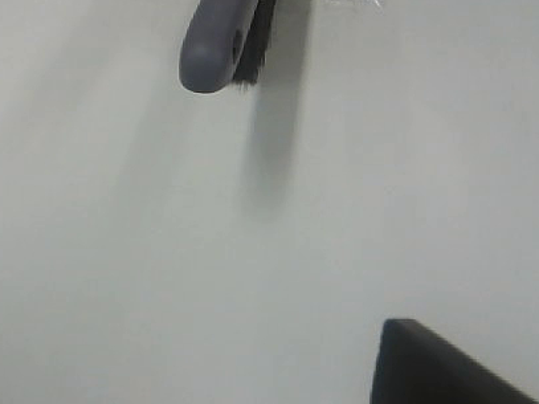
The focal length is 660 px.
**What three-part shift, in the hand's frame, reaches the brush handle at (217, 32)? Measure in inches.**
1.1 inches to the right, then 1.2 inches up, then 9.0 inches forward

